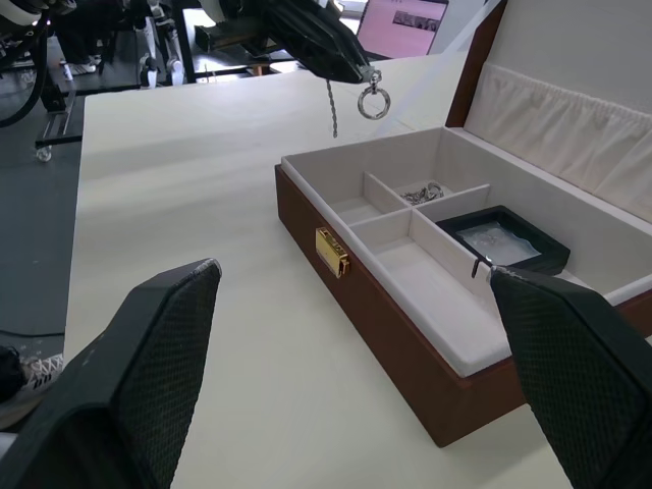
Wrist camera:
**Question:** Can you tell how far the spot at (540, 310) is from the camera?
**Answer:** 8.0 centimetres

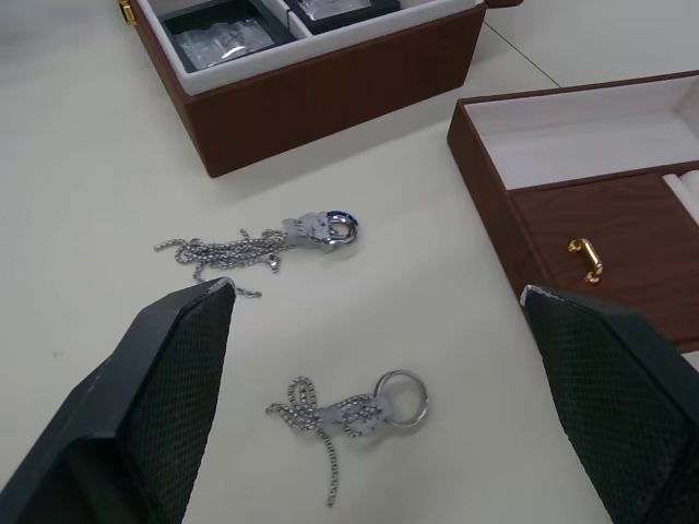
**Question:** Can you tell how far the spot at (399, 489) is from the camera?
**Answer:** 15.5 centimetres

